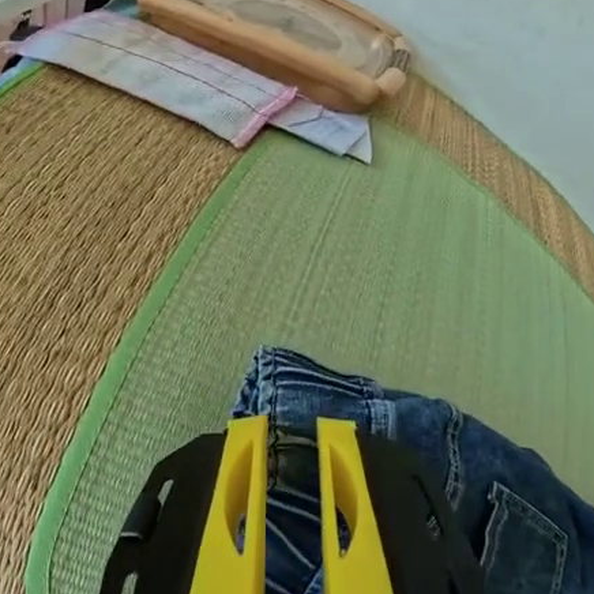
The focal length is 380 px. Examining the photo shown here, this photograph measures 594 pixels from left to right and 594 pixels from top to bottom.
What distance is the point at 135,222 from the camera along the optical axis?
1.420 ft

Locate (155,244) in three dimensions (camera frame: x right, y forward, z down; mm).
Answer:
(-155, 427, -66)

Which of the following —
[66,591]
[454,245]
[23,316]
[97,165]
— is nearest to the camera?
[66,591]

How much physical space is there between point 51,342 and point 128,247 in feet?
0.447

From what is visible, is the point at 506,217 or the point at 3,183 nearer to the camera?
the point at 3,183

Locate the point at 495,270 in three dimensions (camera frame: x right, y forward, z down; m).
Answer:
(0.378, 0.708, -0.073)

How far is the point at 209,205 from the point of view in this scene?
487 mm

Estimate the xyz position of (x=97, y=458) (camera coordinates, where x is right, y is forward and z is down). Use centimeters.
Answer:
(-17.3, 28.0, 12.5)

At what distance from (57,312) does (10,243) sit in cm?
11.0

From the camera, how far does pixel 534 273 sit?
31.14 inches

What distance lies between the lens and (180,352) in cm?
36.7

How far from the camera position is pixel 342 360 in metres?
0.446

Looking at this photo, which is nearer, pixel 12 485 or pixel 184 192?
pixel 12 485

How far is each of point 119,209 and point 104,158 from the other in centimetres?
9.4

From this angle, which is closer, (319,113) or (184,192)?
(184,192)

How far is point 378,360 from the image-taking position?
47.2 centimetres

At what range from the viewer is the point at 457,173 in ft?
2.722

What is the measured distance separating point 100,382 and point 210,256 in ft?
0.622

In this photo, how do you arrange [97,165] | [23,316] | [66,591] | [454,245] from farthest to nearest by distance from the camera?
[454,245] > [97,165] > [23,316] > [66,591]

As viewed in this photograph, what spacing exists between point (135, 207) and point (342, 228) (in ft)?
0.911

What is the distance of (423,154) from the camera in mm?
798

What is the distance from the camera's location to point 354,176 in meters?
0.644

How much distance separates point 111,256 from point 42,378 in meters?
0.150
